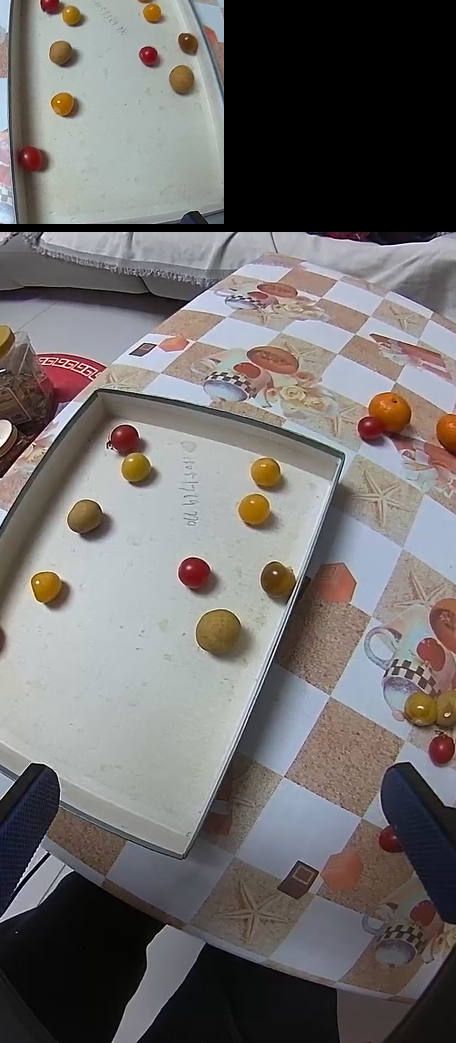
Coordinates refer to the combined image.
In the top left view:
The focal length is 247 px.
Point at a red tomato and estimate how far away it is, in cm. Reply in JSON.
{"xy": [30, 158], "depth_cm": 22.6}
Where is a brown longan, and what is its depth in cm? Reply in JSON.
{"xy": [180, 79], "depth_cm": 22.5}
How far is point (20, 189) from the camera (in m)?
0.225
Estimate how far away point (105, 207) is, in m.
0.230
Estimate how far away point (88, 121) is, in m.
0.246
